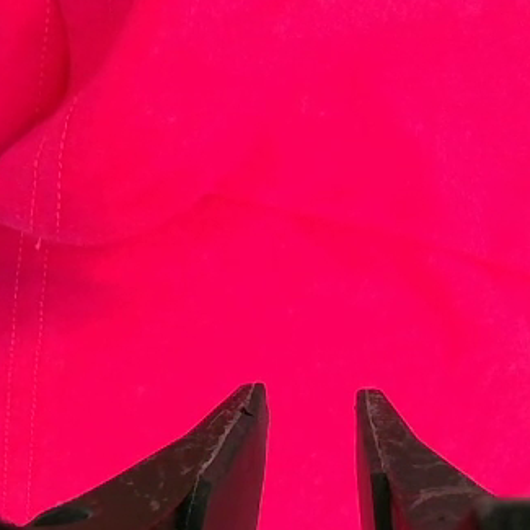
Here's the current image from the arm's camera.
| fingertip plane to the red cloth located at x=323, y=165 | 0.087 meters |
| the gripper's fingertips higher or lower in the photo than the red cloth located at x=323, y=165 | lower |
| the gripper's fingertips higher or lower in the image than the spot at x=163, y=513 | higher |
